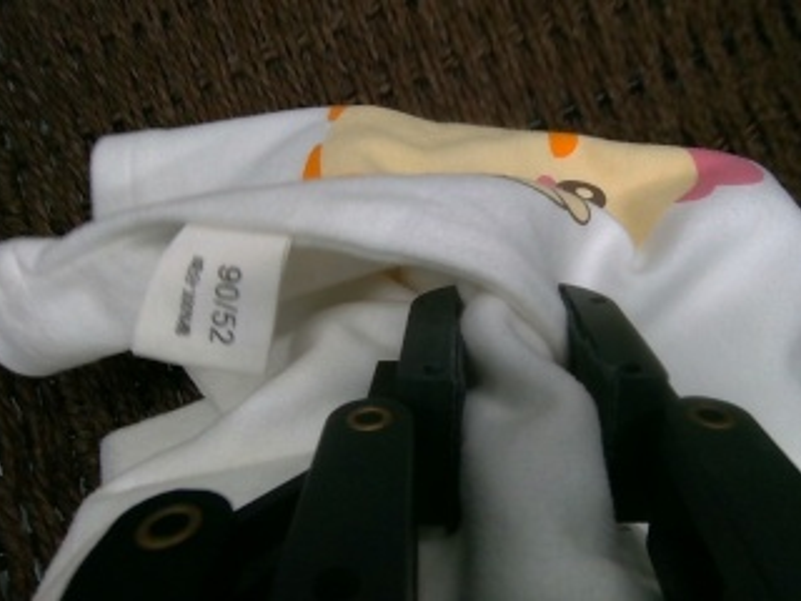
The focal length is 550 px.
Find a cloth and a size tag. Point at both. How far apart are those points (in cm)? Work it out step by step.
Cloth: pixel (419, 206), depth ≈ 11.3 cm
Size tag: pixel (209, 311), depth ≈ 11.2 cm
Offset in the image plane ≈ 4.8 cm
Depth offset = 11.3 - 11.2 = 0.1 cm
Total distance = sqrt(offset in the image plane^2 + depth offset^2) = sqrt(4.8^2 + 0.1^2) = 4.8 cm
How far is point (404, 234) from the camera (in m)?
0.11
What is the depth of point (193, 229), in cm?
11.1
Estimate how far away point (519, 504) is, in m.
0.07
